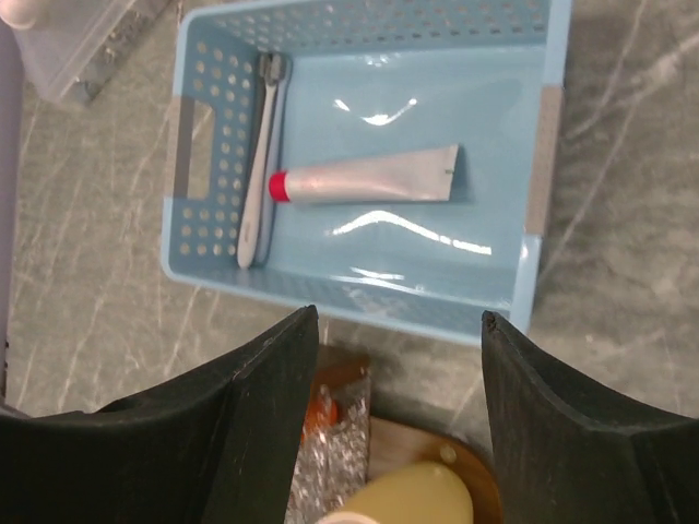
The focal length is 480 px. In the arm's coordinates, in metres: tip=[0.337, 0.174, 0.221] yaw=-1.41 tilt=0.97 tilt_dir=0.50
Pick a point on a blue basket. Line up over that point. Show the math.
Blue basket: at (402, 27)
Where the gripper would land: (538, 291)
Offset right in the image ≈ -0.085 m
Offset up in the image ≈ 0.188 m
Image right, in the arm's axes = (cos(yaw), sin(yaw)) = (cos(-1.41), sin(-1.41)) = (0.160, -0.987)
Image up, in the arm's axes = (-sin(yaw), cos(yaw)) = (0.987, 0.160)
Move = offset right × image right + offset up × image up = -0.085 × (0.160, -0.987) + 0.188 × (0.987, 0.160) = (0.172, 0.114) m
Goal = tip + move = (0.337, 0.174) + (0.172, 0.114) = (0.509, 0.288) m
Distance to move = √(0.172² + 0.114²) = 0.206 m
Lined up already (within 0.02 m)? 0.206 ≥ 0.02, so no
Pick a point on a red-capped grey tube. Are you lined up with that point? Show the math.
Red-capped grey tube: at (370, 175)
Where the gripper would land: (538, 291)
Offset right in the image ≈ -0.122 m
Offset up in the image ≈ 0.089 m
Image right, in the arm's axes = (cos(yaw), sin(yaw)) = (cos(-1.41), sin(-1.41)) = (0.160, -0.987)
Image up, in the arm's axes = (-sin(yaw), cos(yaw)) = (0.987, 0.160)
Move = offset right × image right + offset up × image up = -0.122 × (0.160, -0.987) + 0.089 × (0.987, 0.160) = (0.068, 0.135) m
Goal = tip + move = (0.337, 0.174) + (0.068, 0.135) = (0.405, 0.309) m
Distance to move = √(0.068² + 0.135²) = 0.151 m
Lined up (within 0.02 m)? 0.151 ≥ 0.02, so no
